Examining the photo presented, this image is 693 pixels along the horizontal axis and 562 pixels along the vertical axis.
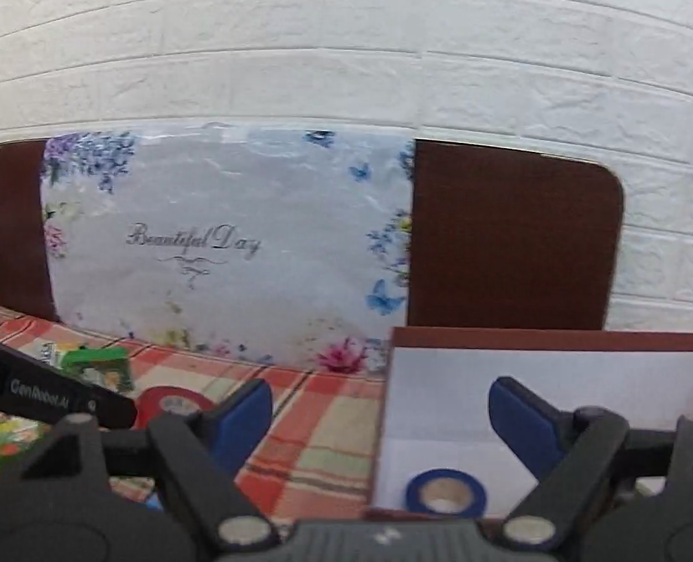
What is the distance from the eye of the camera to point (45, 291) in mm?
570

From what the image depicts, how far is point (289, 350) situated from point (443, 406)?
0.203m

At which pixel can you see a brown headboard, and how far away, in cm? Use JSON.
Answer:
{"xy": [511, 231], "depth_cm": 42.7}

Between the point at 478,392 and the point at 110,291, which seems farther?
the point at 110,291

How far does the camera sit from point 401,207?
0.443 metres

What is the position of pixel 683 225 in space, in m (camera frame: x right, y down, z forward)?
(0.343, -0.057, 0.403)

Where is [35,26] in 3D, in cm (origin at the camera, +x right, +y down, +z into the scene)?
(-44.2, -34.9, 49.7)

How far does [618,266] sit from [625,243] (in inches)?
1.00

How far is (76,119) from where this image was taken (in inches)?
20.38

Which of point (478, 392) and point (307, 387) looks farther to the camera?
point (307, 387)

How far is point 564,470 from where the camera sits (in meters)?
0.069

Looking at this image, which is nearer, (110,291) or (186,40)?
(186,40)

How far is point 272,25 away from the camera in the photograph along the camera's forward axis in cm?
44.0

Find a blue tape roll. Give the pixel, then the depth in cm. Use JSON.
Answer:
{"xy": [445, 493], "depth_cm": 30.2}

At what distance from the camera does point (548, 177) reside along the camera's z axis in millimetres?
407

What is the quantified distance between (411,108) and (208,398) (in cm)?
33.1

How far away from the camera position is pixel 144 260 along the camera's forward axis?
20.30 inches

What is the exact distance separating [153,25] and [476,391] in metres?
0.507

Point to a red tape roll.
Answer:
[175, 403]

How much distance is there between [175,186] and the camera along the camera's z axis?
485 millimetres
